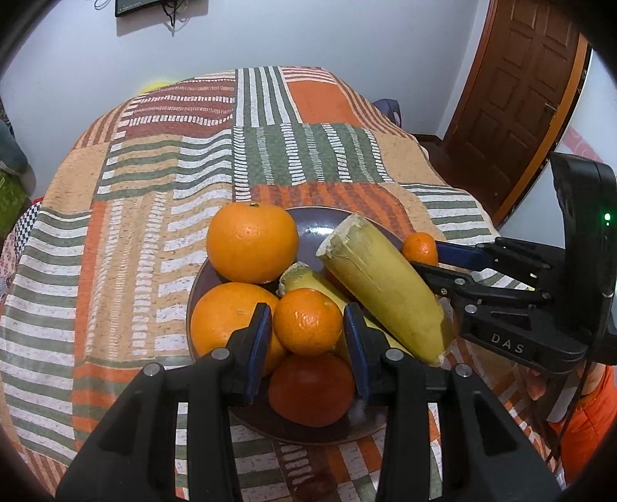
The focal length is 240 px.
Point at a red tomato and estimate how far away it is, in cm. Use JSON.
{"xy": [312, 390], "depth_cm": 10.8}
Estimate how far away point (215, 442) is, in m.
0.04
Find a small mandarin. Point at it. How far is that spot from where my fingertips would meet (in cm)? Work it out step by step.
Where the fingertips would meet: at (309, 311), depth ≈ 13.1 cm
Small mandarin: at (307, 321), depth ≈ 10.2 cm
Ahead = object depth − fingertip depth = 10.2 − 13.1 = -2.9 cm
Right of the fingertips ≈ -0.1 cm
Down from the fingertips ≈ -0.3 cm
Distance = √(ahead² + right² + down²) = √((-2.9)² + (-0.1)² + (-0.3)²) = 2.9 cm
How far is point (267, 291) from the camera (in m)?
0.15
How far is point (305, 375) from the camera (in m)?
0.11
